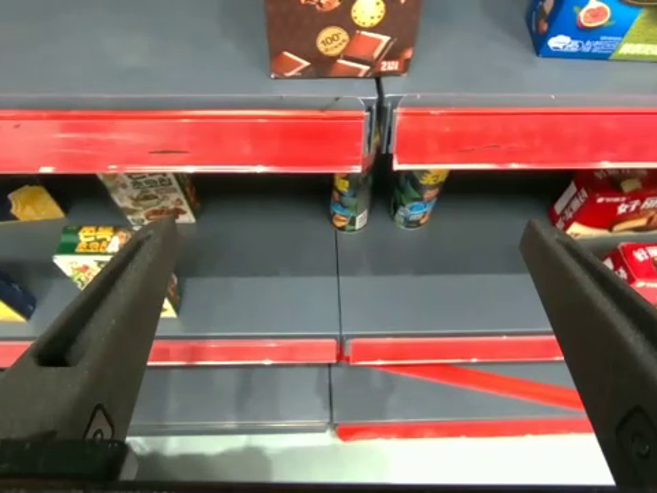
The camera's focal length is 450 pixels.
Estimate depth: the shelf at (132,140).
(A) 63.1 centimetres
(B) 30.1 centimetres
B
Say the depth of the surface at (212,115).
(A) 60.1 centimetres
(B) 14.2 centimetres
(C) 29.2 centimetres
(D) 6.9 centimetres
C
How far back from the lens is the surface at (394,266)?
(A) 44.4 centimetres
(B) 87.5 centimetres
(C) 62.3 centimetres
(D) 31.6 centimetres
C
The surface at (434,433) is it farther from camera than the surface at (325,222)?
(A) Yes
(B) No
A
Which is farther out, the surface at (503,97) or the surface at (300,199)?
(A) the surface at (503,97)
(B) the surface at (300,199)
B
I want to know how far the surface at (353,71) is from the camera.
(A) 30.1 centimetres
(B) 15.2 centimetres
(C) 59.4 centimetres
A
